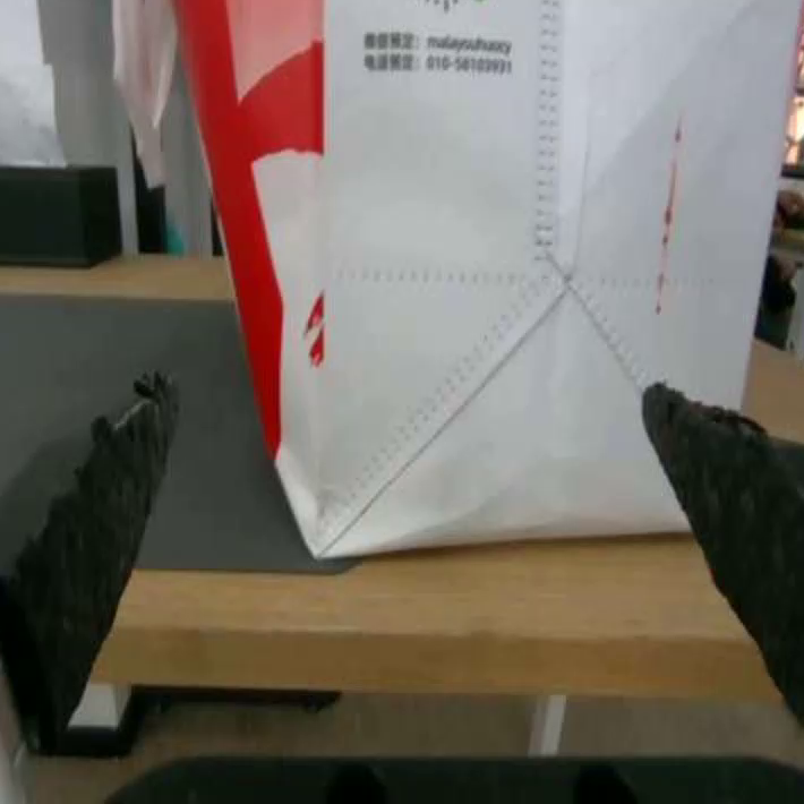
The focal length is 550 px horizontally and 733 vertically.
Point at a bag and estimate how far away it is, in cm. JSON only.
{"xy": [496, 196], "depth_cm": 20.6}
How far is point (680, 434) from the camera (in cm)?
10.9
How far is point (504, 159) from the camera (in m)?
0.20
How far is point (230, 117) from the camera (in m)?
0.22
